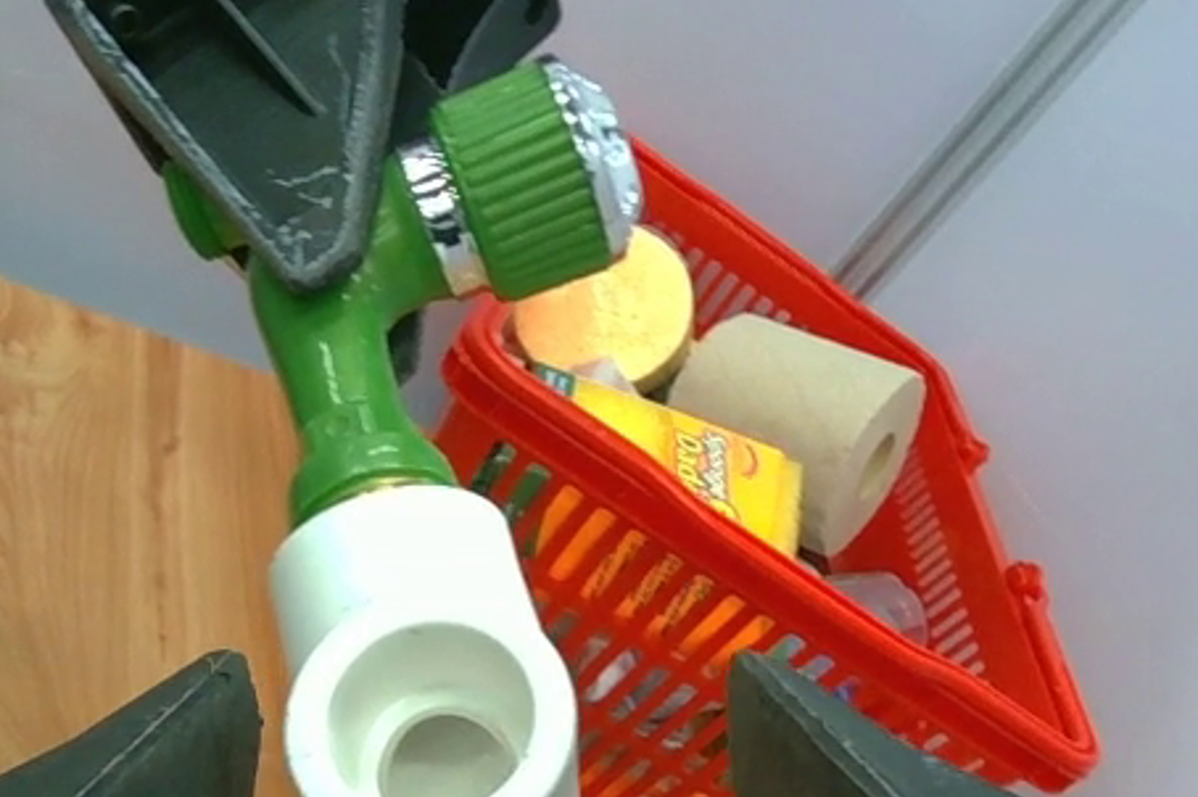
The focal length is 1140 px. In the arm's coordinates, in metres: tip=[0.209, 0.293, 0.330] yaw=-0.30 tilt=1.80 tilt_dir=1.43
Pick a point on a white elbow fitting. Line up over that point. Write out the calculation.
White elbow fitting: pixel (434, 698)
Going straight down, the gripper lands at: (458, 689)
Offset right in the picture ≈ -0.005 m
Offset up in the picture ≈ -0.007 m
Picture right, in the arm's axes = (cos(yaw), sin(yaw)) = (cos(-0.30), sin(-0.30)) = (0.955, -0.296)
Picture up, in the arm's axes = (-sin(yaw), cos(yaw)) = (0.296, 0.955)
Move = offset right * picture right + offset up * picture up = -0.005 * (0.955, -0.296) + (-0.007) * (0.296, 0.955) = (-0.007, -0.005) m
Goal = tip + move = (0.209, 0.293) + (-0.007, -0.005) = (0.202, 0.288) m
Length of the move = sqrt((-0.007)^2 + (-0.005)^2) = 0.009 m
Lined up before moving (within 0.02 m)? 0.009 < 0.02, so yes
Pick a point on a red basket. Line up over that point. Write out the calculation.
Red basket: pixel (977, 698)
Going straight down, the gripper lands at: (458, 689)
Offset right in the picture ≈ 0.269 m
Offset up in the picture ≈ 0.221 m
Picture right, in the arm's axes = (cos(yaw), sin(yaw)) = (cos(-0.30), sin(-0.30)) = (0.955, -0.296)
Picture up, in the arm's axes = (-sin(yaw), cos(yaw)) = (0.296, 0.955)
Move = offset right * picture right + offset up * picture up = 0.269 * (0.955, -0.296) + 0.221 * (0.296, 0.955) = (0.322, 0.131) m
Goal = tip + move = (0.209, 0.293) + (0.322, 0.131) = (0.531, 0.424) m
Length of the move = sqrt(0.322^2 + 0.131^2) = 0.348 m
Lined up before moving (within 0.02 m)? 0.348 >= 0.02, so no
